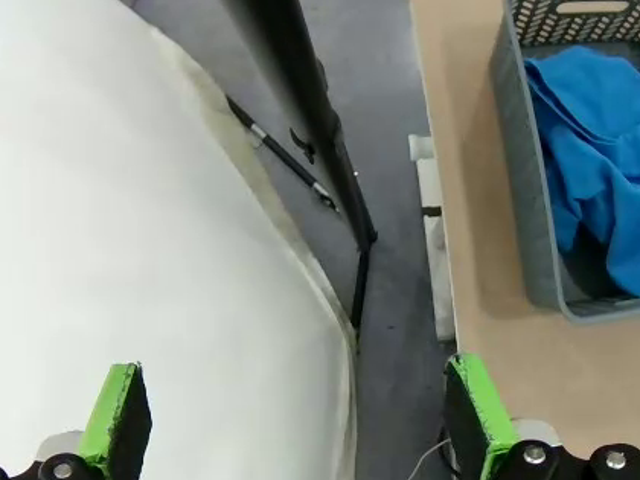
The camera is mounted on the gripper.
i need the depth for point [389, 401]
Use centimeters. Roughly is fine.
About 141 centimeters.
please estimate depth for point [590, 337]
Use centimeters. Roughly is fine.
About 53 centimeters.
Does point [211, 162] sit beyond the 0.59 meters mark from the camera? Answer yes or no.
Yes.
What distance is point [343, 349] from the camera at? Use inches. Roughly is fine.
About 51 inches.
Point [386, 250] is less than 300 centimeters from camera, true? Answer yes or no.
Yes.
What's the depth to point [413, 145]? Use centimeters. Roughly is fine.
About 145 centimeters.
